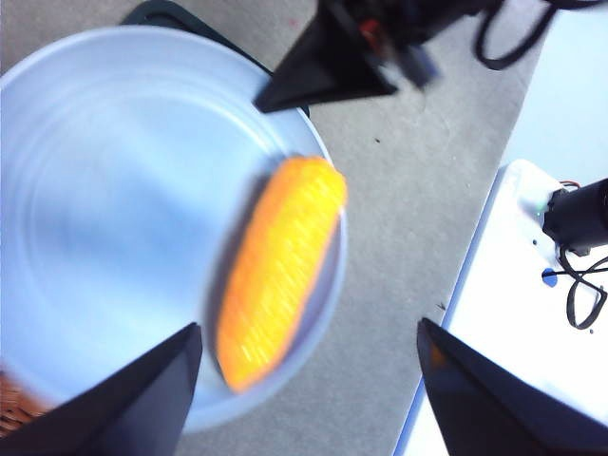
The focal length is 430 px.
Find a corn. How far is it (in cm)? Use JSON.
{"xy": [280, 267], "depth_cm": 25.3}
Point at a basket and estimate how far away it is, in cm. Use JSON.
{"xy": [11, 411], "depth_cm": 22.4}
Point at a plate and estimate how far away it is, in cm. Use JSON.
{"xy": [115, 218], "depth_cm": 23.2}
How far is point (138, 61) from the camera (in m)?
0.24
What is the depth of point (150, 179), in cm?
24.7
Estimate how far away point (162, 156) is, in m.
0.25
